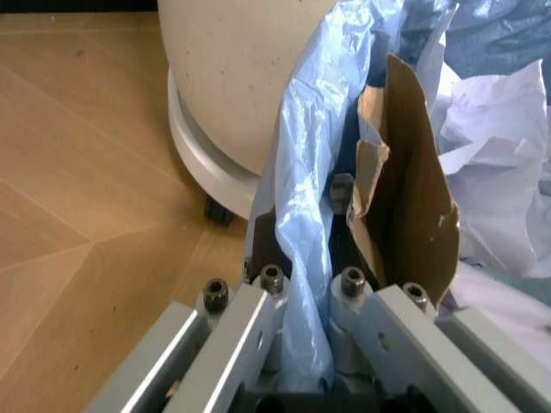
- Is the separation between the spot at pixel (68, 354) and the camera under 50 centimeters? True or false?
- true
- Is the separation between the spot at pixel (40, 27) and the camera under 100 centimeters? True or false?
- true
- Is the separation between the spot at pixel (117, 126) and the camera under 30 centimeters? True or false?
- false
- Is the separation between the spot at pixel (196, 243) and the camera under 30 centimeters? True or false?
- false
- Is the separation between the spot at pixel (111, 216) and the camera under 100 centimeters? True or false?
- true
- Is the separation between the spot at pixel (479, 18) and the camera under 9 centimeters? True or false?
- false
